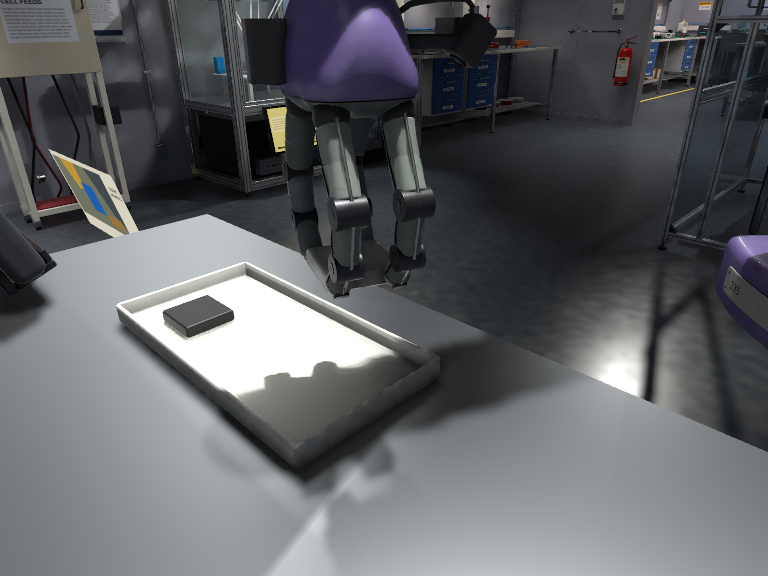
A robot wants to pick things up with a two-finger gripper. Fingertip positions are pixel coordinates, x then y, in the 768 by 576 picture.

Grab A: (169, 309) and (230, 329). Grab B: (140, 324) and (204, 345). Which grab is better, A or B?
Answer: A

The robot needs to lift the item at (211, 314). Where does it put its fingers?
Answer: [[159, 328], [238, 311]]

